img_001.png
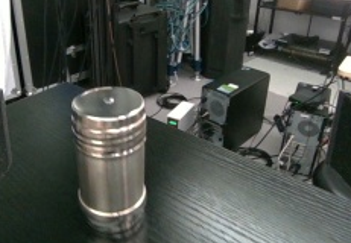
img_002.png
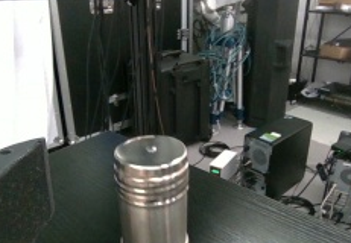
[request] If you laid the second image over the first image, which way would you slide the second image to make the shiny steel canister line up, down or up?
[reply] Up.
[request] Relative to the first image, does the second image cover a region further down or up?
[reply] Up.
